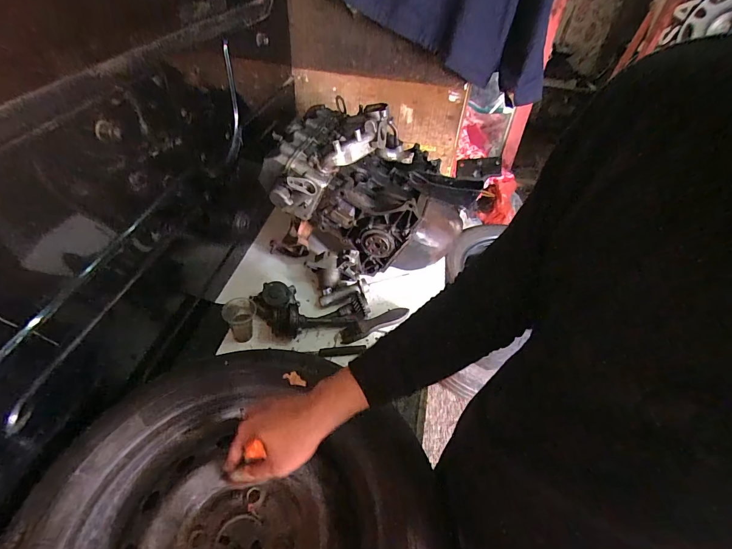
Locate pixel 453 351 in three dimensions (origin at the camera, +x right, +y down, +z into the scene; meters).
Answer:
(0.108, 0.094, 0.441)

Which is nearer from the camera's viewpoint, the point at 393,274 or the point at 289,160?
the point at 289,160

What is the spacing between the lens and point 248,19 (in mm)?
828

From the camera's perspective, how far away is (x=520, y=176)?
2461 millimetres

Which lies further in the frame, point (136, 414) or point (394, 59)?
point (394, 59)

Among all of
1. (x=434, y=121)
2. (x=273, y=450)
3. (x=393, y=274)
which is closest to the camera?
(x=273, y=450)

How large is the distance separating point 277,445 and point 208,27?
763mm

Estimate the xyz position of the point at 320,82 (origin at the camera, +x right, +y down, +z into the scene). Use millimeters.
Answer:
(-136, -572, 1071)

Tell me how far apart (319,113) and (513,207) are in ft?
5.100

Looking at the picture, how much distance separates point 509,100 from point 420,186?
1.160 feet

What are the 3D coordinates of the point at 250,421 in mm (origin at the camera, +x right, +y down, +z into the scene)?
(-132, 168, 411)

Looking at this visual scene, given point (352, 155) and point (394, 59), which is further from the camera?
point (394, 59)

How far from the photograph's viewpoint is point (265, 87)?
1158 mm

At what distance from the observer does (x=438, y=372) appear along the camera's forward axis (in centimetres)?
43.5

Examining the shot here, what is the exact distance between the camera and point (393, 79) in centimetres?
102.8

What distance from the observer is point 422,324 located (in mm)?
453

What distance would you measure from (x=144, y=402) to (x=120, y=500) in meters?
0.125

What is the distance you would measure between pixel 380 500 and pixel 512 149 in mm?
2330

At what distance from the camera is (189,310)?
0.867m

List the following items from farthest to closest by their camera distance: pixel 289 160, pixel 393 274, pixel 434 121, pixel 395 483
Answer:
pixel 434 121 > pixel 393 274 > pixel 289 160 > pixel 395 483

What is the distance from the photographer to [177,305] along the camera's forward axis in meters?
0.856

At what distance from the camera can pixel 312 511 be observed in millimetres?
490

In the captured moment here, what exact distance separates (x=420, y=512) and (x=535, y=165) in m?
2.547
